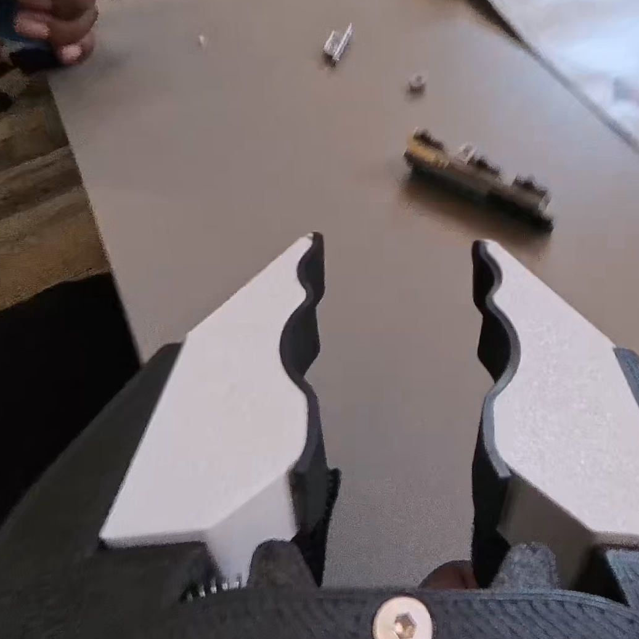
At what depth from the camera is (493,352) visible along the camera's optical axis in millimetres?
102

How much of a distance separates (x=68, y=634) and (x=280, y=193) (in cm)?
22.7

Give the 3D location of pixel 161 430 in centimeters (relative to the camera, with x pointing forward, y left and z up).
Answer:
(8.2, 2.3, -1.6)

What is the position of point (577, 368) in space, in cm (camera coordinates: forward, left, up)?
(8.3, -4.7, -0.9)

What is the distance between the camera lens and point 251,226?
0.26 meters

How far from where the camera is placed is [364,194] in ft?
0.83

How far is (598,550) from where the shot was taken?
5.9 centimetres

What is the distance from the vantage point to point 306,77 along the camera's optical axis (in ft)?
1.00

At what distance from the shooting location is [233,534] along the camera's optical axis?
68 mm

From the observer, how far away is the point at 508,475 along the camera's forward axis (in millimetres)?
68

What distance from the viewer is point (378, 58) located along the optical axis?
0.987 ft

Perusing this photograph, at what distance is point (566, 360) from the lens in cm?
8.6

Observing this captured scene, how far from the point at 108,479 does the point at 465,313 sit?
0.535 feet

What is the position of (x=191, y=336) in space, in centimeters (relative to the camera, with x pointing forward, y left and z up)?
(10.1, 2.3, -0.3)
